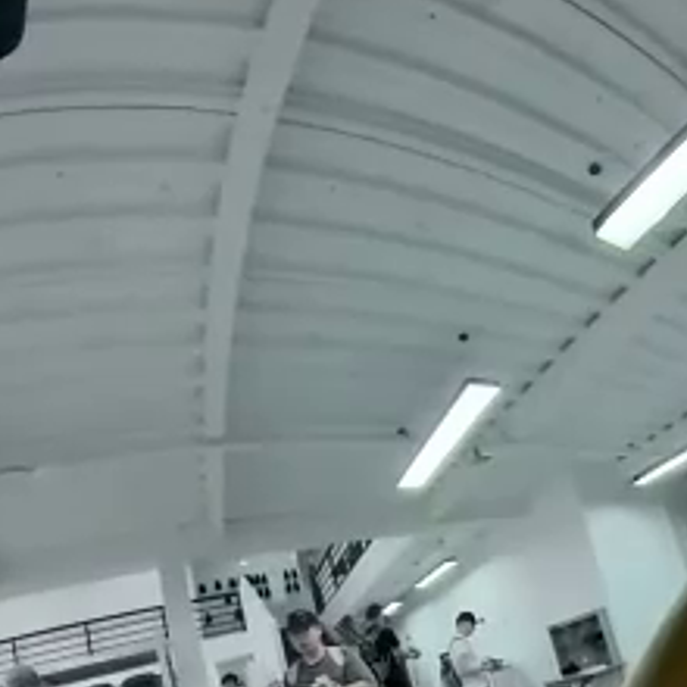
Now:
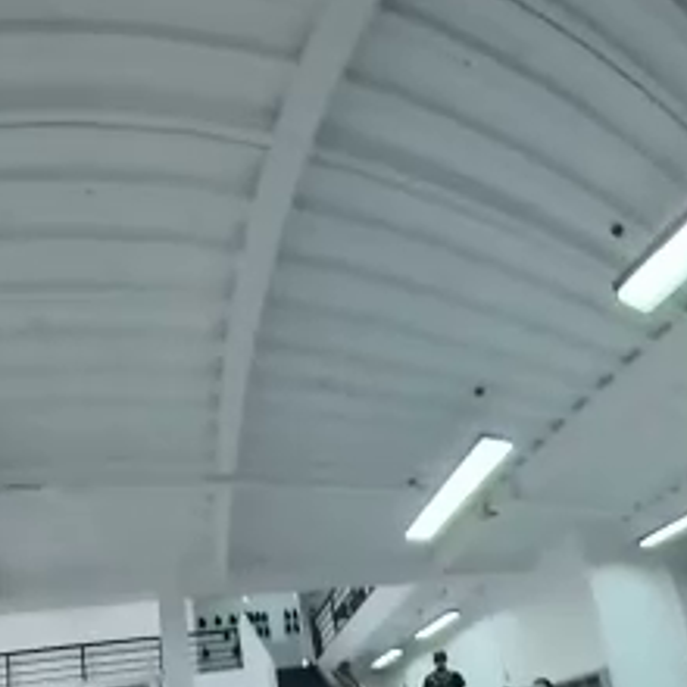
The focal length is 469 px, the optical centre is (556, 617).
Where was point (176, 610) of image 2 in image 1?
[177, 578]
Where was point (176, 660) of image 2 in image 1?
[180, 627]
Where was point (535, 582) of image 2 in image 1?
[531, 527]
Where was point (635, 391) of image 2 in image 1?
[622, 330]
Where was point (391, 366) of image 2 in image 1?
[374, 317]
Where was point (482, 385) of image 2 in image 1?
[466, 331]
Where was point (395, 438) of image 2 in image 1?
[382, 390]
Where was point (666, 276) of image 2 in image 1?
[647, 212]
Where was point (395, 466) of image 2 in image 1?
[384, 417]
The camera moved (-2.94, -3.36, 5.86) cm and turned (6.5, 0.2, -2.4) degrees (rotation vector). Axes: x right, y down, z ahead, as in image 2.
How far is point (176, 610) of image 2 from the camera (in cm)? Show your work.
In image 1: (177, 578)
Lens distortion: too large to triangulate
Depth by eye ≈ 324.6 cm
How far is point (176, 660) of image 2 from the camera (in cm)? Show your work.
In image 1: (180, 627)
Lens distortion: too large to triangulate
Depth by eye ≈ 316.3 cm
